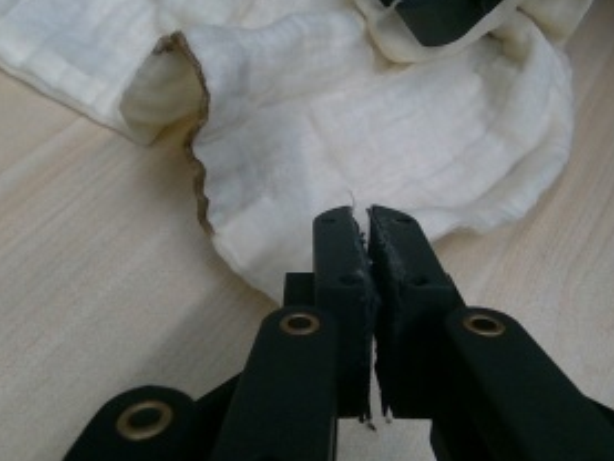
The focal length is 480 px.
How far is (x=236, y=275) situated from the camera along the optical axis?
0.402ft

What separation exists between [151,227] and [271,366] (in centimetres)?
8.2

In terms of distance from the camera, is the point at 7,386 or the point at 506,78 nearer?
the point at 7,386

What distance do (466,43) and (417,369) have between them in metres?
0.13

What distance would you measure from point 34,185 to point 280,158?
0.07 meters

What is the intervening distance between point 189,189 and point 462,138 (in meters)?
0.09

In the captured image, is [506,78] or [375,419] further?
[506,78]

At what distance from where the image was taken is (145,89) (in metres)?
0.12

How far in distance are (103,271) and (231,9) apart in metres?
0.10

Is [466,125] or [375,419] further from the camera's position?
[466,125]

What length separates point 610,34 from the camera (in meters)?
0.20

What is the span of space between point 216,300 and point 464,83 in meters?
0.11

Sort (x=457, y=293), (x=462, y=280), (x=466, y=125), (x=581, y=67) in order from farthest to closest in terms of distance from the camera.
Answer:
(x=581, y=67) > (x=466, y=125) > (x=462, y=280) > (x=457, y=293)

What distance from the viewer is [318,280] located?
0.257 feet

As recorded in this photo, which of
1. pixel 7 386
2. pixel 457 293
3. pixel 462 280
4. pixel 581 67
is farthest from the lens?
pixel 581 67

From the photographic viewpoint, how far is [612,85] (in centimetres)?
18.4

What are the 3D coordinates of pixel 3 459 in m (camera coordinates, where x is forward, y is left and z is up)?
(0.106, 0.066, -0.050)

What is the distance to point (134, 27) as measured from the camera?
0.526 feet

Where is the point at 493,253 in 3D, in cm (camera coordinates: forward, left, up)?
(14.4, -5.6, -0.7)

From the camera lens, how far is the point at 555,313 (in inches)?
5.49

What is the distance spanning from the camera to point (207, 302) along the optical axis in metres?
0.13

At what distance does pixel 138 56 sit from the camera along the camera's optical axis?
155mm

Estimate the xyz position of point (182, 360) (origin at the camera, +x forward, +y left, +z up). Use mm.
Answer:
(120, 30, -32)
